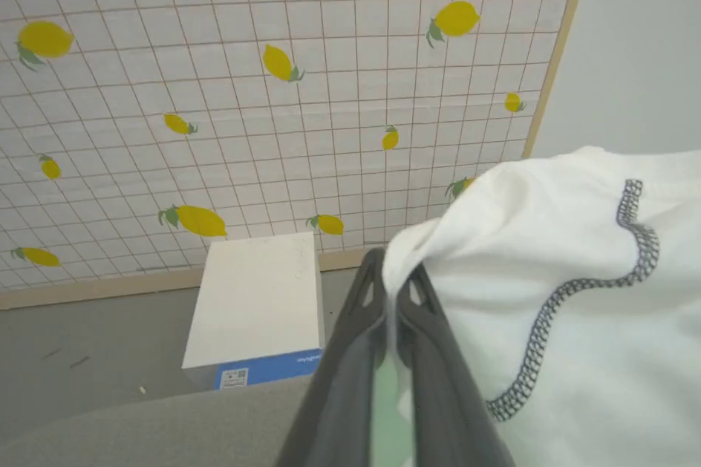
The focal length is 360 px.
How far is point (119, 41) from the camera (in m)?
0.500
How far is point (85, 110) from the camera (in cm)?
55.3
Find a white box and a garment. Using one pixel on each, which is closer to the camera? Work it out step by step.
White box: at (261, 298), depth ≈ 68.0 cm
Garment: at (647, 336), depth ≈ 14.9 cm
Depths: 14.9 < 68.0
Closer to the camera: garment
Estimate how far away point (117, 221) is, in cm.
70.3
